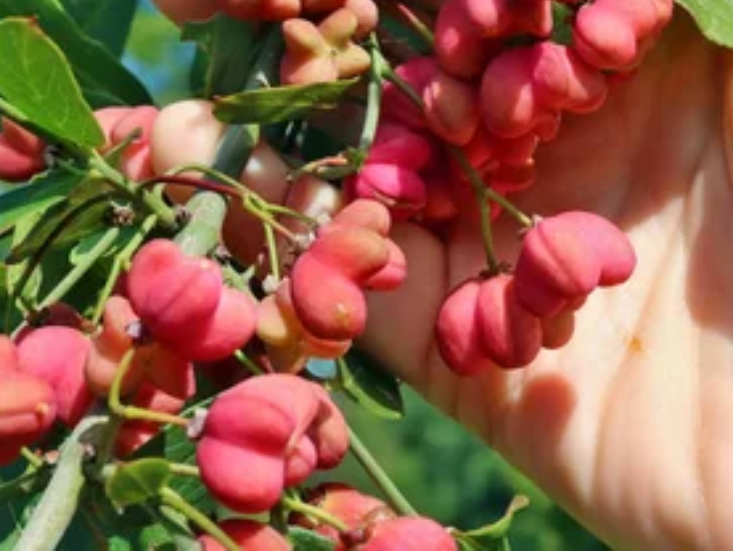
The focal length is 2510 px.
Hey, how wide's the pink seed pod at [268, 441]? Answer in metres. 0.011
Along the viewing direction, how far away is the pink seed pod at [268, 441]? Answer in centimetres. 25.2
